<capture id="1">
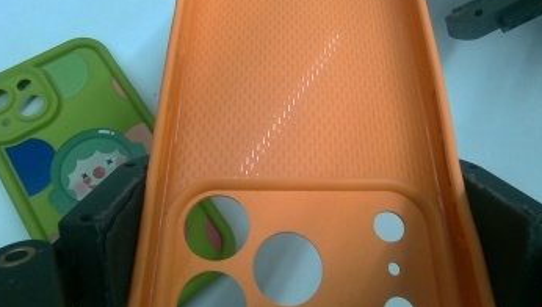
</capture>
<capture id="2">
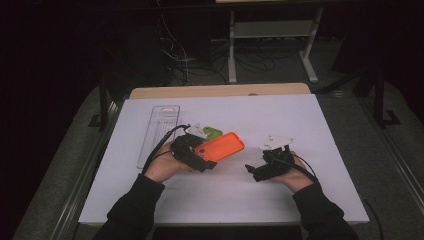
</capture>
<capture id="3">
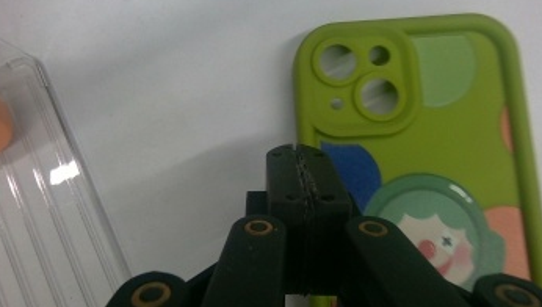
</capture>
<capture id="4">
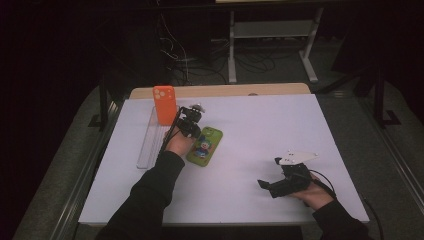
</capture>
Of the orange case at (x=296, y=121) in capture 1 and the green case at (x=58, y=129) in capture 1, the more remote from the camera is the green case.
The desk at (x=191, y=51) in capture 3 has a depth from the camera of 13 cm.
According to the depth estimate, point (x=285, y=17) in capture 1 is 10 cm from the camera.
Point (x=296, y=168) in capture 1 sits 8 cm from the camera.
